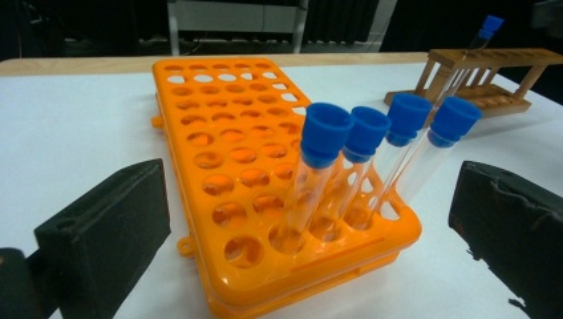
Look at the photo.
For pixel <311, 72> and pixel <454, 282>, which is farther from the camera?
Pixel <311, 72> is further away.

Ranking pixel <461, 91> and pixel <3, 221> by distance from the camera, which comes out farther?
Pixel <461, 91> is more distant.

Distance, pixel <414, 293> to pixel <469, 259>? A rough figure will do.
Close to 6 cm.

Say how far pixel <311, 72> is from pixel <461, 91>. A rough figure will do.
Approximately 22 cm.

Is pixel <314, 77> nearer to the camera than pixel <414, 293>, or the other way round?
The closer one is pixel <414, 293>.

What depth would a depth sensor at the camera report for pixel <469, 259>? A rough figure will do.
Maybe 21 cm.

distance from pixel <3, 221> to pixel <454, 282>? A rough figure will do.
Around 30 cm.

